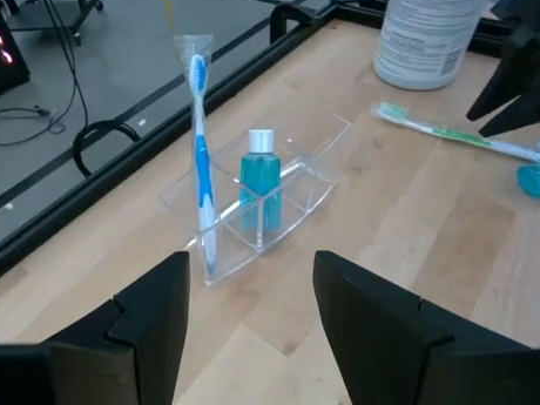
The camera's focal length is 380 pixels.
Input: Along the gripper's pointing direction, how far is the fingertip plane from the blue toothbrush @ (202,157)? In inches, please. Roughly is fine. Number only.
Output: 8
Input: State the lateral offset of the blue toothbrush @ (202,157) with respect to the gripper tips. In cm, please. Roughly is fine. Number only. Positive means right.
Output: -2
